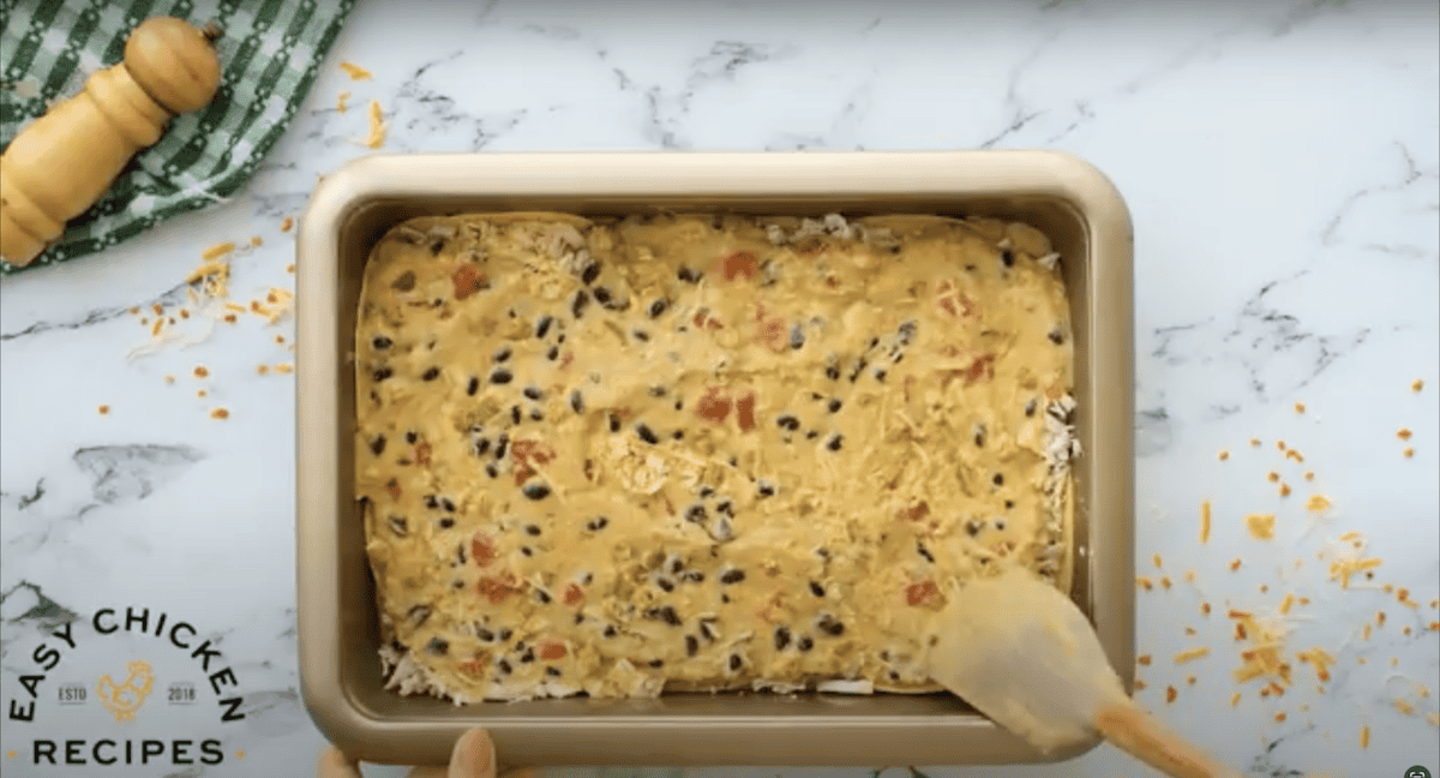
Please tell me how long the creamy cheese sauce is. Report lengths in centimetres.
Approx. 31.4 centimeters.
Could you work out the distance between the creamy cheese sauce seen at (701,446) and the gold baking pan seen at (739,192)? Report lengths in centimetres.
Approx. 11.7 centimeters.
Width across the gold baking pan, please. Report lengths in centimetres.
Approx. 26.0 centimeters.
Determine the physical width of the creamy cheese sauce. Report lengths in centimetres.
Approx. 20.8 centimeters.
